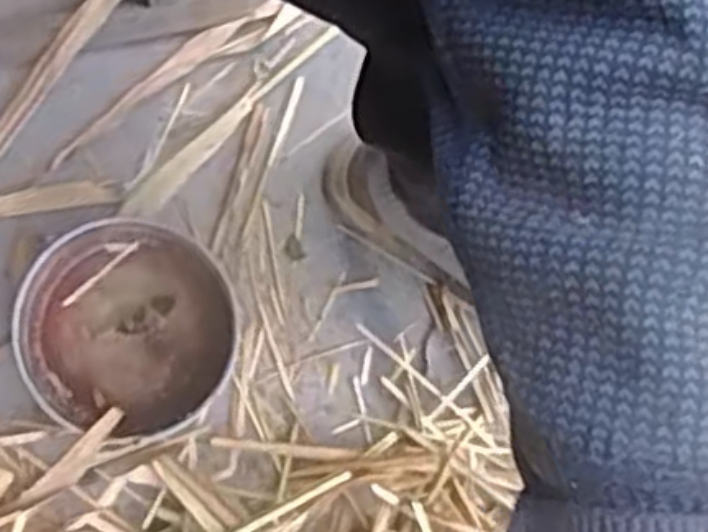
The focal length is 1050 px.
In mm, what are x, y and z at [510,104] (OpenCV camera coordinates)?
(45, -47, 314)

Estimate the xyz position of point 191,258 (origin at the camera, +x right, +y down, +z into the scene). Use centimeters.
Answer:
(-12.7, -0.6, 81.5)

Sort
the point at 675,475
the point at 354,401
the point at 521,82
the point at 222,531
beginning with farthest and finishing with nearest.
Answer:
1. the point at 354,401
2. the point at 222,531
3. the point at 521,82
4. the point at 675,475

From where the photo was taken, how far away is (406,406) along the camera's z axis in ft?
2.705

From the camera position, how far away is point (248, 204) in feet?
2.807

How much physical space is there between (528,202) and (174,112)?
23.29 inches

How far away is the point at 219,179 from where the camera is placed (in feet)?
2.820

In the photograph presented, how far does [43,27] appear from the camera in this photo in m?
0.854

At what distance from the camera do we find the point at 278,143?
2.829ft

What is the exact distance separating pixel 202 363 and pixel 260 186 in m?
0.159

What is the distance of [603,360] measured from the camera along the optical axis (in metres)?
0.295

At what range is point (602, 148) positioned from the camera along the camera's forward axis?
302mm

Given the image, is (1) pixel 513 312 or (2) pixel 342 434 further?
(2) pixel 342 434

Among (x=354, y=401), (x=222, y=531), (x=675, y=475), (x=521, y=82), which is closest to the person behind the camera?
(x=675, y=475)

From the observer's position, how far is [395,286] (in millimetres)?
855

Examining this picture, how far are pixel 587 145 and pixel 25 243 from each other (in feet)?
1.976

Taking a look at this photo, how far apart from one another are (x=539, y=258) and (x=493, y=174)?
0.038 meters

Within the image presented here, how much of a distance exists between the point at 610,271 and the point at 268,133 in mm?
601

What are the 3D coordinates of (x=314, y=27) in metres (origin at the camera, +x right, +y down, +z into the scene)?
(-0.033, -0.198, 0.876)

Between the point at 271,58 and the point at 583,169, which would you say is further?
the point at 271,58

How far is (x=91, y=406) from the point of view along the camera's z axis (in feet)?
2.549

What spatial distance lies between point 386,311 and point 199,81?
24.5 cm

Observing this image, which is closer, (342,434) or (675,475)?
(675,475)
